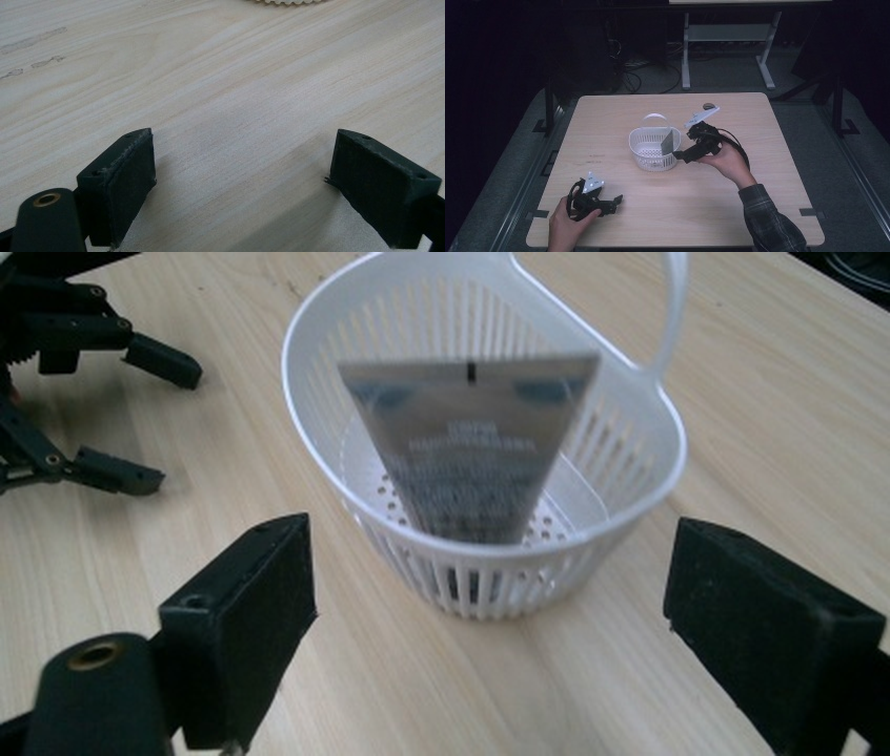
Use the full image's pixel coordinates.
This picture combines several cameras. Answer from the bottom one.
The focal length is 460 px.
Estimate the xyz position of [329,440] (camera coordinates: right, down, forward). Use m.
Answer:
(-0.054, -0.030, 0.215)

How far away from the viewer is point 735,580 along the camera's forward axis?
0.079m

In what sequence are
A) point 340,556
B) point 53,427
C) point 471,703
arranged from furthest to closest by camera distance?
point 53,427, point 340,556, point 471,703

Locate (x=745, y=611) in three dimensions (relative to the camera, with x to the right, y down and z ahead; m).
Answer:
(0.051, 0.018, 0.077)

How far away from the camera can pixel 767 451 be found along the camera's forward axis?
0.264m

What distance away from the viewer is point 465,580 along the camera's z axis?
6.50 inches

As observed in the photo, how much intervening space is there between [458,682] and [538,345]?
0.158 meters

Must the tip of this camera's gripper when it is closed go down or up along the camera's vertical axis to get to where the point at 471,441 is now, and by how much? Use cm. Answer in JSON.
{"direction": "up", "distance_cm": 2.3}

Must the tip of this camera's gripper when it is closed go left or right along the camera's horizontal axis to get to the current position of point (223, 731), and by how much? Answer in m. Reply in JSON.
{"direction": "left", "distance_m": 0.042}

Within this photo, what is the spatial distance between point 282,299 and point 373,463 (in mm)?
176

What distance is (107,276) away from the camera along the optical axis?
1.210 feet

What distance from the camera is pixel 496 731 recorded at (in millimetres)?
202

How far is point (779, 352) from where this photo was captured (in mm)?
301

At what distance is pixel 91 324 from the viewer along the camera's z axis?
10.15 inches

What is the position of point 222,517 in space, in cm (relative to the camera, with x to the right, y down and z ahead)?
(-12.7, 0.8, 26.0)

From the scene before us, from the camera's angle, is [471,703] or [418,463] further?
[471,703]

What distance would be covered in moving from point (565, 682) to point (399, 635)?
0.266 feet

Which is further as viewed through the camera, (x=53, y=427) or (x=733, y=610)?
(x=53, y=427)

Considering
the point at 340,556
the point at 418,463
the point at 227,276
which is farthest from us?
the point at 227,276

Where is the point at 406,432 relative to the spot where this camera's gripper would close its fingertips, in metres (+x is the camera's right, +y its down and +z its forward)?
(-0.019, -0.025, 0.008)

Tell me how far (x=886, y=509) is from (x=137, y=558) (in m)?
0.407

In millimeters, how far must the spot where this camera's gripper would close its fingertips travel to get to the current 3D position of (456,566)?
39

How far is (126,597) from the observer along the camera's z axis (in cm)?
23.9

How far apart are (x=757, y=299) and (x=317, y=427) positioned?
0.327 meters

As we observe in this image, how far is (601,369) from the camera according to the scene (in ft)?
0.580

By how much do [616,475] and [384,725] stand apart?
5.96 inches

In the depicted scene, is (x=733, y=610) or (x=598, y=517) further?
(x=598, y=517)
